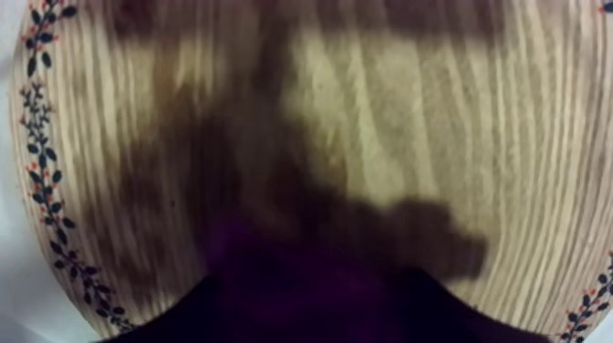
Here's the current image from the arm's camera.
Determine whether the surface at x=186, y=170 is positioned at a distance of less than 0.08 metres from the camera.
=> no
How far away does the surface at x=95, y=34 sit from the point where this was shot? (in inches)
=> approximately 4.8 inches
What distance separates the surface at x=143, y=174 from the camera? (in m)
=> approximately 0.142 metres
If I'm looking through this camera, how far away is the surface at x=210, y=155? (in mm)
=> approximately 136 millimetres
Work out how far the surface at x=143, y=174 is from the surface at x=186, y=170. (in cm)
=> approximately 2.2 centimetres
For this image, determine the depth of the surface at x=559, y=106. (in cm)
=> approximately 11.3 centimetres
